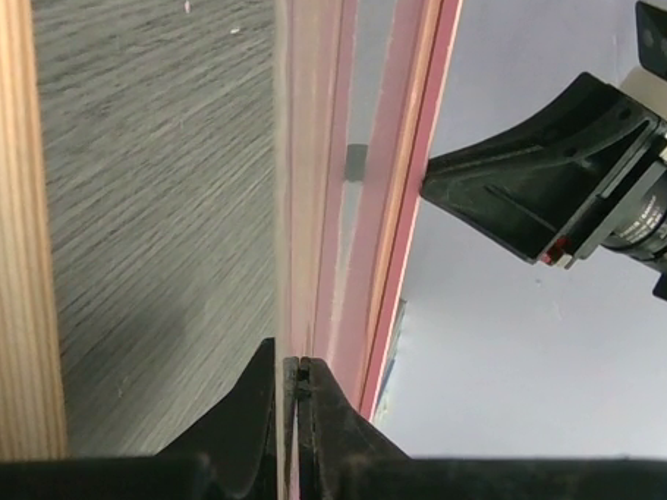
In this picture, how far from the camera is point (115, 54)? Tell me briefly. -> Measured from the camera, point (115, 54) is 9.6 centimeters away.
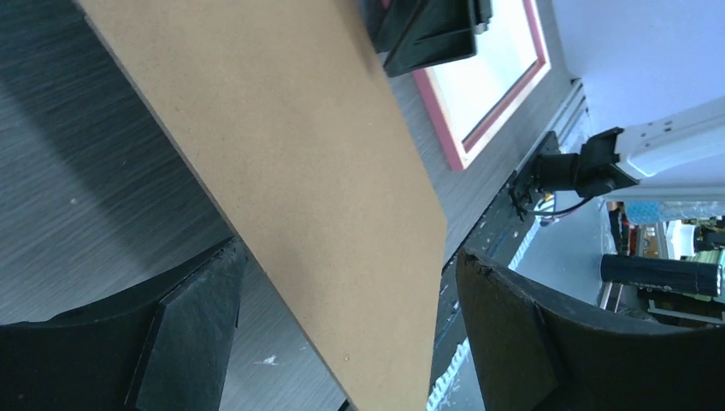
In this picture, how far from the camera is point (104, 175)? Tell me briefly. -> Measured from the camera, point (104, 175) is 23.5 centimeters away.
